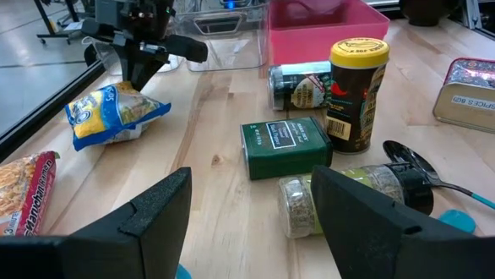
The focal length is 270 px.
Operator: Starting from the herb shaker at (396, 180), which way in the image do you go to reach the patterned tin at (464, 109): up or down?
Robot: up
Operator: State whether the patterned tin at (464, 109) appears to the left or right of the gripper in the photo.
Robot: right
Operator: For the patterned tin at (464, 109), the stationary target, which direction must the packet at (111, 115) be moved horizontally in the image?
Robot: right
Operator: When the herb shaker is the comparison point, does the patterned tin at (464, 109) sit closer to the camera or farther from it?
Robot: farther
